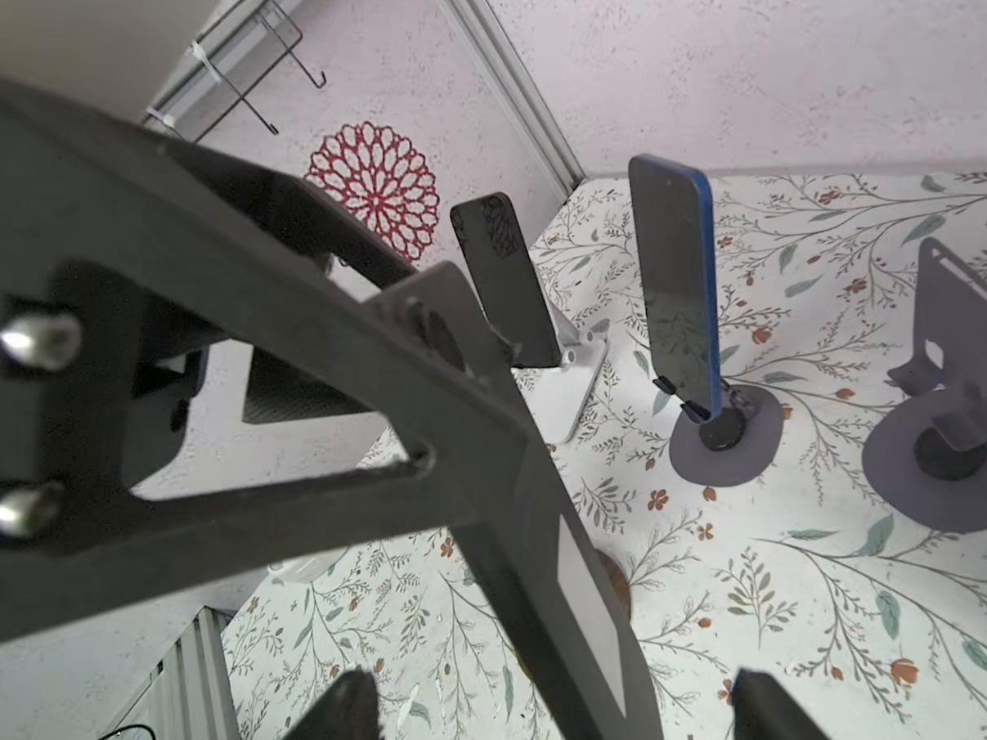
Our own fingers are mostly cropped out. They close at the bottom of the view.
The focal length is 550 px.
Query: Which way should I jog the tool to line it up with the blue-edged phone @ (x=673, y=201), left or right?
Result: Pretty sure it's right.
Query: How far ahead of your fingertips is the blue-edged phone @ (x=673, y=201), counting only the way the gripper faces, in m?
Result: Roughly 0.240 m.
